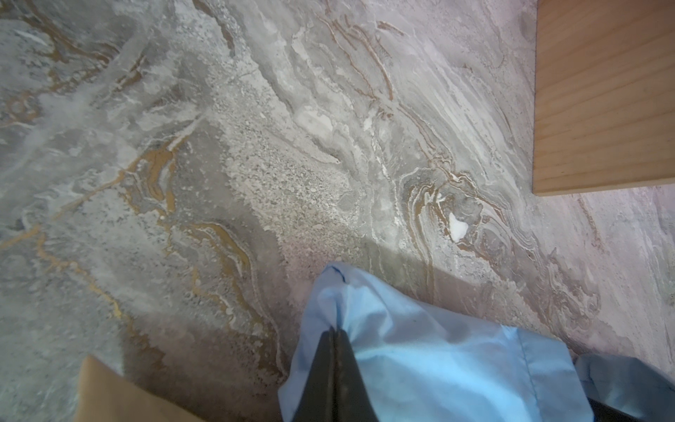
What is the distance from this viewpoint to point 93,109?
0.104 meters

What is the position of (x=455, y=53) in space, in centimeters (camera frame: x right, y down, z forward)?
(10.0, -12.0, 19.7)

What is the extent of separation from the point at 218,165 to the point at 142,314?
0.235 ft

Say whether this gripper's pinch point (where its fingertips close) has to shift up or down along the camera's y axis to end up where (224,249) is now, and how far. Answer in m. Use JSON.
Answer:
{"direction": "up", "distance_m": 0.030}

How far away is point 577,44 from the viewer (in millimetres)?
212

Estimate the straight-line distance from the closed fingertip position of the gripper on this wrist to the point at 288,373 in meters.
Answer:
0.052

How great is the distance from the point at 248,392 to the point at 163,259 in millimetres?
75

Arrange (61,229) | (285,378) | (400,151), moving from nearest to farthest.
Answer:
(61,229) → (285,378) → (400,151)

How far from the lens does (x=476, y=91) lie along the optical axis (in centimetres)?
20.4

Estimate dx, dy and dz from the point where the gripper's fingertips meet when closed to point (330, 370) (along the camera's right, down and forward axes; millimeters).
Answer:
(-2, -4, -23)

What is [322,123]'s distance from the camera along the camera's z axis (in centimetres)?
14.6

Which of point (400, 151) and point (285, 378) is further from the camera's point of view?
point (400, 151)

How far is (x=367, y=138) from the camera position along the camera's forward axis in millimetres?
157

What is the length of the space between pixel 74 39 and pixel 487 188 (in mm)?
267

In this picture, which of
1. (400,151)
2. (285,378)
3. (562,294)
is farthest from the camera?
(562,294)

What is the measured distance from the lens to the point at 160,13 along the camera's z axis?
4.59 inches

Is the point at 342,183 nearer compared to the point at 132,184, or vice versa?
the point at 132,184

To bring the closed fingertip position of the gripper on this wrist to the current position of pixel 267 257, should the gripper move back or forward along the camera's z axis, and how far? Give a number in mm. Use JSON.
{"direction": "forward", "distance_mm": 32}

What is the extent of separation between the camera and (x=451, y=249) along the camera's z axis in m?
0.179

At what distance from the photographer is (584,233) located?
25.5 cm

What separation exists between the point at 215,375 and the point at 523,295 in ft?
0.794

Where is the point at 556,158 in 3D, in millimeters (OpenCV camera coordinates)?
(198, -41, 211)

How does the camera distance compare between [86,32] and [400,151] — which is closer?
[86,32]

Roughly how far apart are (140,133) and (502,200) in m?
0.256

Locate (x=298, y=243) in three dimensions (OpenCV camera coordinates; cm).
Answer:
(-2.1, 1.9, 13.5)

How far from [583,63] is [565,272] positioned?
0.180 meters

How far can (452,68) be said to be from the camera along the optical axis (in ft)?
0.638
